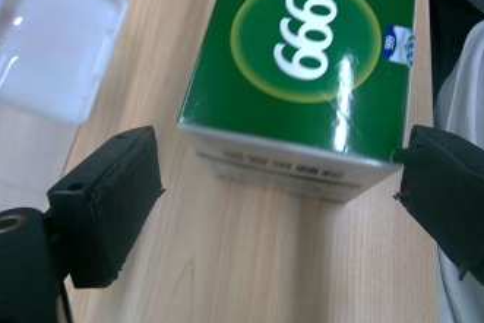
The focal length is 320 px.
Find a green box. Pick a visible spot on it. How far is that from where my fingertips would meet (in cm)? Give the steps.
Where the fingertips would meet: at (288, 157), depth ~ 11.2 cm
Green box: at (293, 111), depth ~ 10.7 cm
Ahead = object depth - fingertip depth = 10.7 - 11.2 = -0.5 cm
Right of the fingertips ~ 0.1 cm
Down from the fingertips ~ -1.6 cm
Straight-line distance = sqrt(ahead**2 + right**2 + down**2) = sqrt((-0.5)**2 + 0.1**2 + (-1.6)**2) = 1.7 cm
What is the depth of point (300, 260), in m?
0.164
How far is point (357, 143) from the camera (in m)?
0.104
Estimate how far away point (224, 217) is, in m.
0.172
